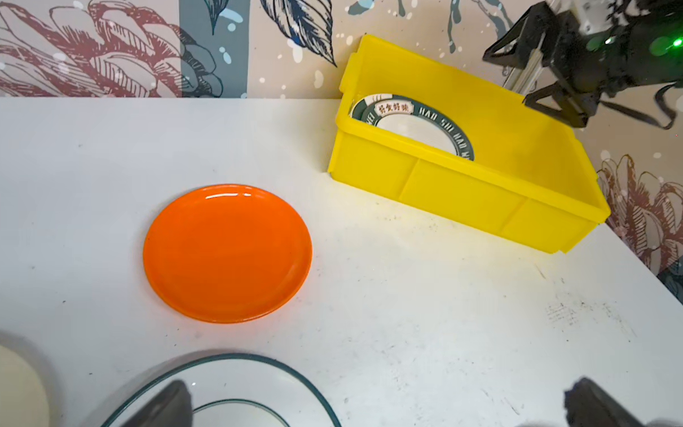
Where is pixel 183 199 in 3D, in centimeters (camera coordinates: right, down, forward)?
(-15.7, -1.5, 40.1)

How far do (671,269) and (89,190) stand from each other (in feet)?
2.705

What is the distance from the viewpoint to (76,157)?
0.423 metres

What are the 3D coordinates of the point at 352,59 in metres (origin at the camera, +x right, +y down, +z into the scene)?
(0.018, -0.202, 0.516)

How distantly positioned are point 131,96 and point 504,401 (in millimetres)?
554

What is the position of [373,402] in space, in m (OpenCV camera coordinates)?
(0.030, 0.152, 0.342)

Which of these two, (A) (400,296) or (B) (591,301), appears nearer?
(A) (400,296)

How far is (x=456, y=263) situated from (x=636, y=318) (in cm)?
26.3

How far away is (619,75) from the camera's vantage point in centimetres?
33.0

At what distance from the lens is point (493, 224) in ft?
1.632

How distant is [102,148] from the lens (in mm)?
438

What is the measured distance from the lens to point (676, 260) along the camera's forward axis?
22.74 inches

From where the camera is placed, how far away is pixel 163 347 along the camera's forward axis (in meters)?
0.331

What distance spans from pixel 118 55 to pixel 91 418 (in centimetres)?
37.7

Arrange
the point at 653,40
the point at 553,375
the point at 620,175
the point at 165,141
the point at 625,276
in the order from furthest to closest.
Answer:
the point at 620,175 → the point at 625,276 → the point at 165,141 → the point at 553,375 → the point at 653,40

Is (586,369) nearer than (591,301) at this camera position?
Yes

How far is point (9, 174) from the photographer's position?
39.0cm

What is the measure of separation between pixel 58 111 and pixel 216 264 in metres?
0.263

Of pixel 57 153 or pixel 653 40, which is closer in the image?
pixel 653 40

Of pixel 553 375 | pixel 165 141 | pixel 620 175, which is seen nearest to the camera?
pixel 553 375

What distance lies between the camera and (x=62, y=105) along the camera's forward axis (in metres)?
0.462

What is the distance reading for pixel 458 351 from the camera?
0.392 metres

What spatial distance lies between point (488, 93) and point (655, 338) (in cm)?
39.9
